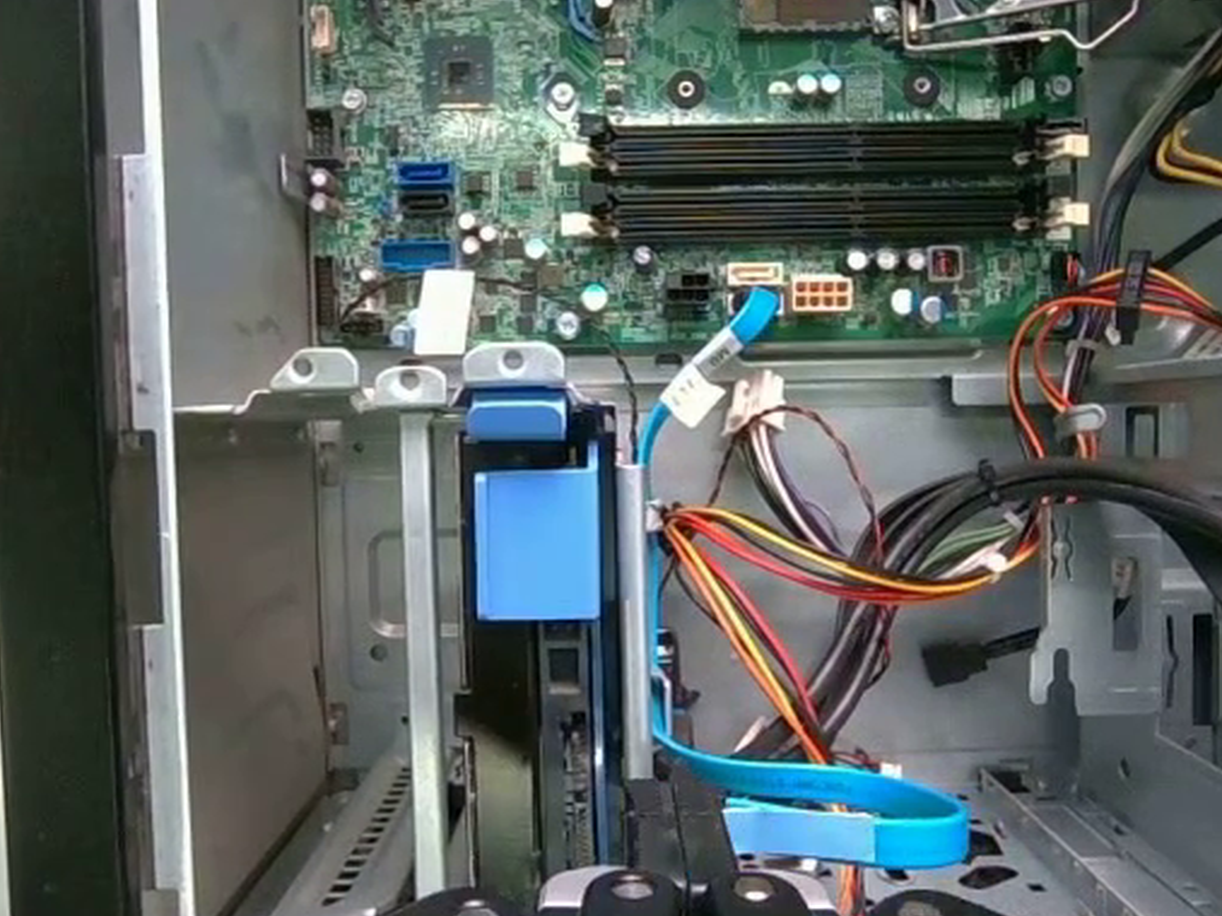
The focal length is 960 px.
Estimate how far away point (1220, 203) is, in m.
0.314
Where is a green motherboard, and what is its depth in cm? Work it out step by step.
Position in the image: (627, 95)
Edges: (309, 107), (1073, 107)
Size in the image = 1073 − 309 = 764 px
Physical size ≈ 24.4 cm
Depth = focal length × physical size / size in the image = 960 × 24.4 / 764 = 30.7 cm
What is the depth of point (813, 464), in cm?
31.9
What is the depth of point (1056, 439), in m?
0.295
